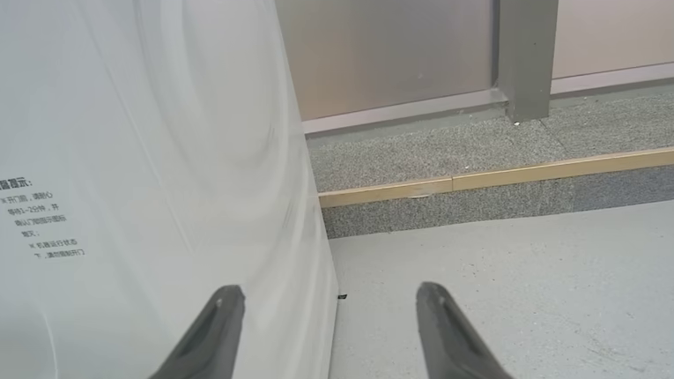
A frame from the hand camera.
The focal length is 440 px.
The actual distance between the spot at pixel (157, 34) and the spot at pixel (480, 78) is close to 38 inches.
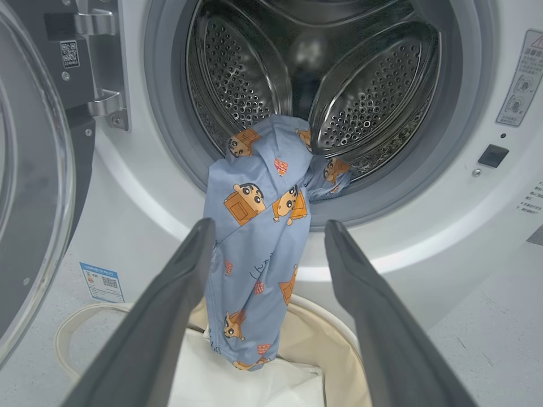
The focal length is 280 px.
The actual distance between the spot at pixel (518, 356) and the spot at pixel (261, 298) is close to 29 inches.
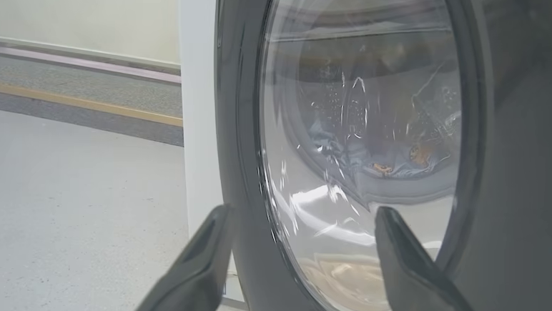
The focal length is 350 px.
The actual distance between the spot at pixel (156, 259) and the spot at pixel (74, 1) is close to 41 inches.
